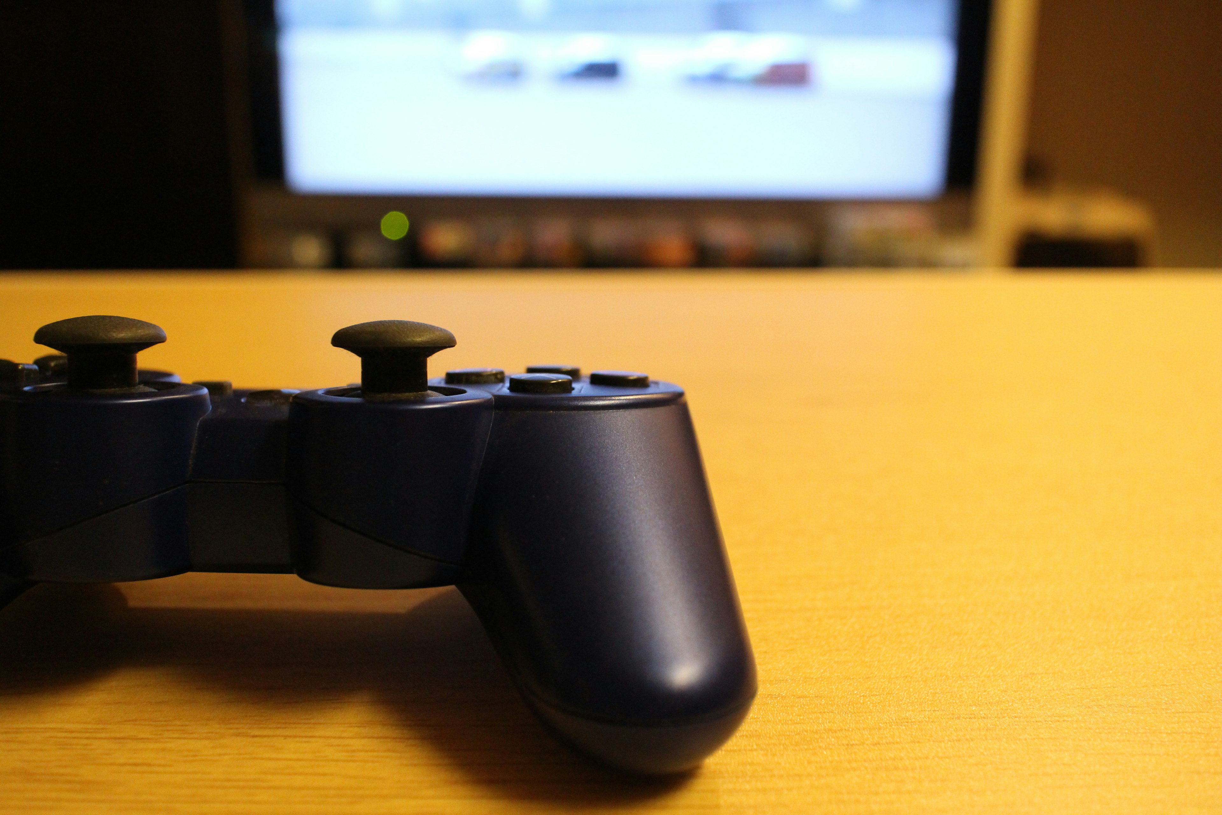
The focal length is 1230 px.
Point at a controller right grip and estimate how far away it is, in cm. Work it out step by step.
Location: (610, 583)
Endpoints: (551, 411), (676, 770)
Size in pixels = √((676 - 551)² + (770 - 411)²) = 380 px
Physical size ≈ 6.1 cm
Distance = focal length × physical size / size in pixels = 1230 × 6.1 / 380 = 19.7 cm
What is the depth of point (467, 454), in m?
0.201
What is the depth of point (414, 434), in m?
0.199
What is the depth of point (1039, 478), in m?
0.249
